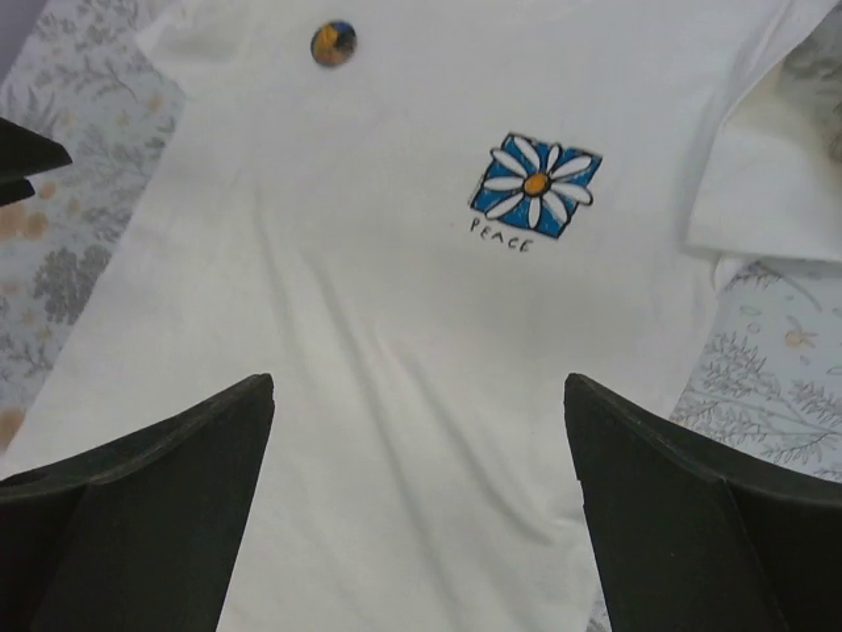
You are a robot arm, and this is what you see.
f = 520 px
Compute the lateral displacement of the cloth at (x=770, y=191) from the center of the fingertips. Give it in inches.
9.0 inches right, approximately.
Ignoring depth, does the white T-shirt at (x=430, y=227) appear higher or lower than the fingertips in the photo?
In the photo, the white T-shirt at (x=430, y=227) appears higher than the fingertips.
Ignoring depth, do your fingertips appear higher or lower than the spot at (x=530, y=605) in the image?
The fingertips are higher in the image.
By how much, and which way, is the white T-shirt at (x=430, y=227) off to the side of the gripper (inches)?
Looks like 0.3 inches right.
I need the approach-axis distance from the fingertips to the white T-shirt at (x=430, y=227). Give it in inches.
Around 9.0 inches to go.
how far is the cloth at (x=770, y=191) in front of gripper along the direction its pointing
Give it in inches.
Looks like 7.9 inches.
